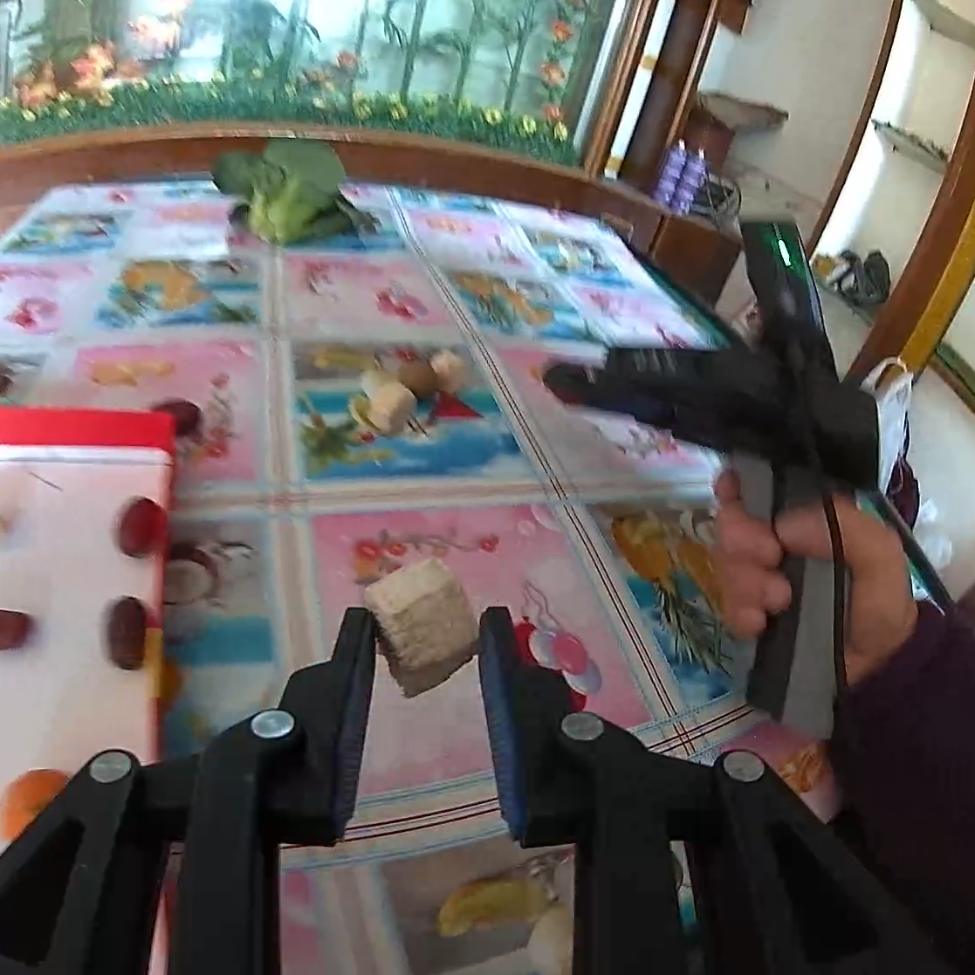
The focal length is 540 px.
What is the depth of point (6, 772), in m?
0.117
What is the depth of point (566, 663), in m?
0.206
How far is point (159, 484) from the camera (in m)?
0.220
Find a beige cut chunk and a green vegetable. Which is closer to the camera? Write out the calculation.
Beige cut chunk: at (426, 618), depth ≈ 11.2 cm
Green vegetable: at (290, 188), depth ≈ 41.0 cm
Compare the depths: 11.2 < 41.0
Closer: beige cut chunk
